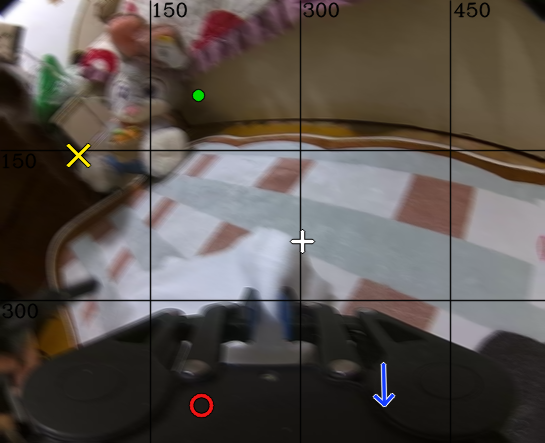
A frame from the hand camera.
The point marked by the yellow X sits 25 inches from the camera.
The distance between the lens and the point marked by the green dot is 23 inches.
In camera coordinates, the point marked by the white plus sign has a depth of 10 inches.
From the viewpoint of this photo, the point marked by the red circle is 2 inches away.
